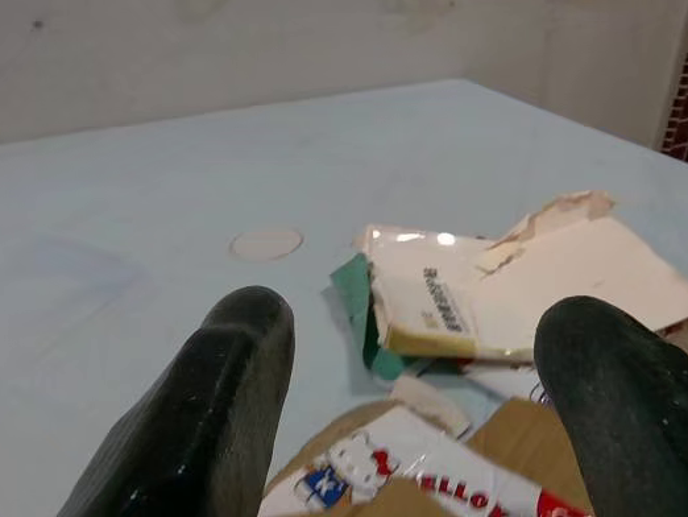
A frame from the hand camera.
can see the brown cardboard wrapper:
true
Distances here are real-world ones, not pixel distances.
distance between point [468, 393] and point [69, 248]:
30.1 cm
